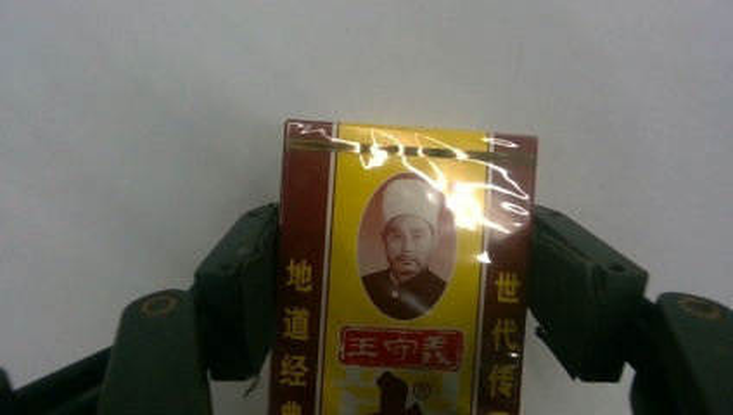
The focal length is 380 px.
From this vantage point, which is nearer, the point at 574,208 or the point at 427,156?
the point at 427,156

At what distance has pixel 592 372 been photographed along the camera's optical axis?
0.225ft

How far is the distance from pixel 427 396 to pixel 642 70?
11.2 centimetres

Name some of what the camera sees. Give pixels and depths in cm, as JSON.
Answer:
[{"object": "box", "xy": [407, 286], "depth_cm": 8.2}]

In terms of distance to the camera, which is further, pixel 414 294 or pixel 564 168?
pixel 564 168

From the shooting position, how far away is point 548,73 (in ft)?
0.366

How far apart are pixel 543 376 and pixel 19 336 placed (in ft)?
0.521

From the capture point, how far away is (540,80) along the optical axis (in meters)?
0.112

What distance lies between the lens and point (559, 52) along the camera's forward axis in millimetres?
112

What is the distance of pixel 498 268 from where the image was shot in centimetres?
8.1

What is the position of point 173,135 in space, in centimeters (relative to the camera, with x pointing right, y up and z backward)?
(-5.7, 2.1, -11.0)

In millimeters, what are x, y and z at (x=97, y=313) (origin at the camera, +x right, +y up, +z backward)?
(-80, -32, -111)

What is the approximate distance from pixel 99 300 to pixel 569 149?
147 millimetres

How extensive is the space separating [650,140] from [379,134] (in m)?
0.089

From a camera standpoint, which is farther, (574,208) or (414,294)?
(574,208)

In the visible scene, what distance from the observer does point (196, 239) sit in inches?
4.37

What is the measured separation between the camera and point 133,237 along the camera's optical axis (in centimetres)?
11.1

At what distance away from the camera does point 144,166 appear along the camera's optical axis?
111 millimetres
